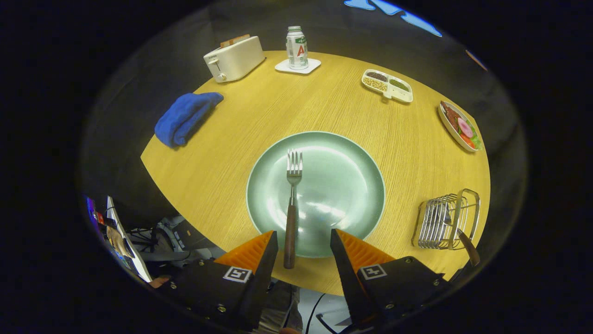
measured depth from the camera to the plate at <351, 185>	22.8 centimetres.
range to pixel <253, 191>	22.1 centimetres.
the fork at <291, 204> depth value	21.5 centimetres.
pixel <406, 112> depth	29.2 centimetres.
